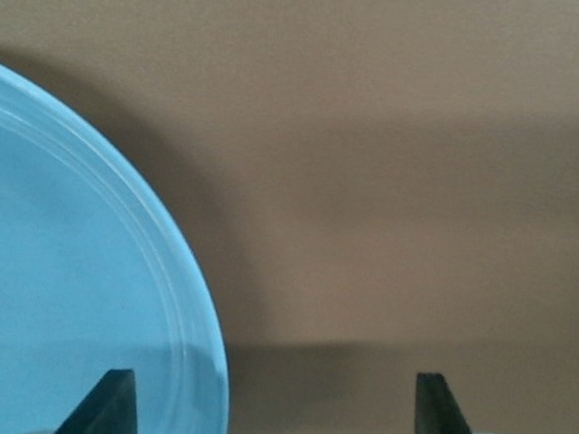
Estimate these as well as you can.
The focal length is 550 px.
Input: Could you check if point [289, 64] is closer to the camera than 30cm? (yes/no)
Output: yes
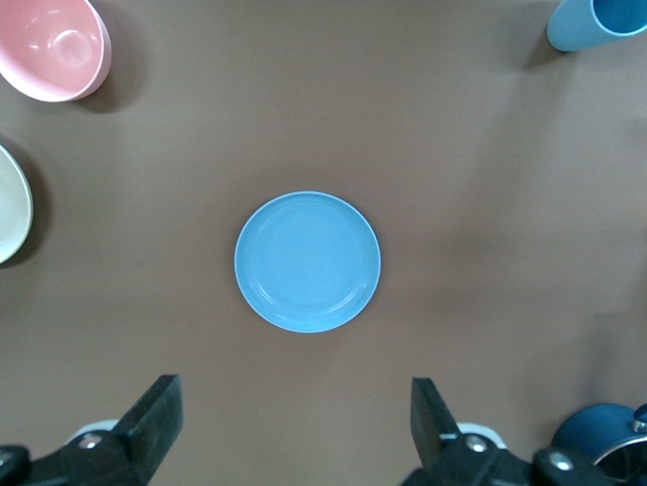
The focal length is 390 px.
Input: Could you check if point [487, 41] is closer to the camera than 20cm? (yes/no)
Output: no
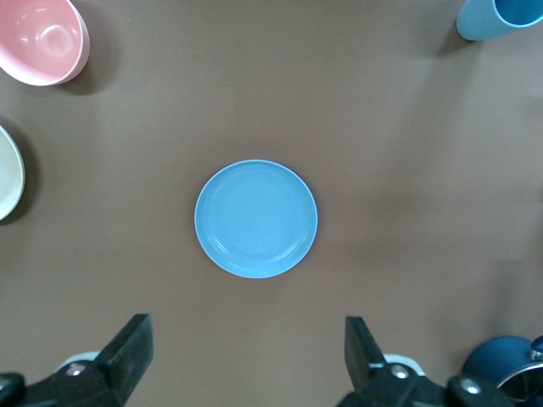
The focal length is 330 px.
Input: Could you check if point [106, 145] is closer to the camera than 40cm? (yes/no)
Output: no
